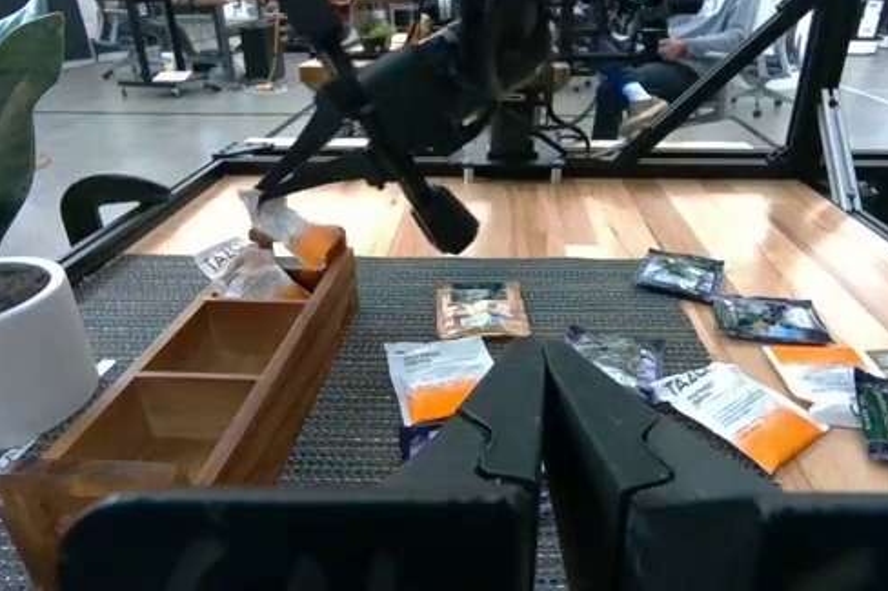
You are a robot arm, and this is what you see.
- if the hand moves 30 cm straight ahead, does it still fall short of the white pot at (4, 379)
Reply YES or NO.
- NO.
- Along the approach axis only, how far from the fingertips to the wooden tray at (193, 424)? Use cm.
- 16.3 cm.
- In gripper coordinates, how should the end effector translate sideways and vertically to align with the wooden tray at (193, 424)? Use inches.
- 6.6 in to the left, then 4.9 in down.
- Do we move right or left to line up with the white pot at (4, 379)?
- Left.
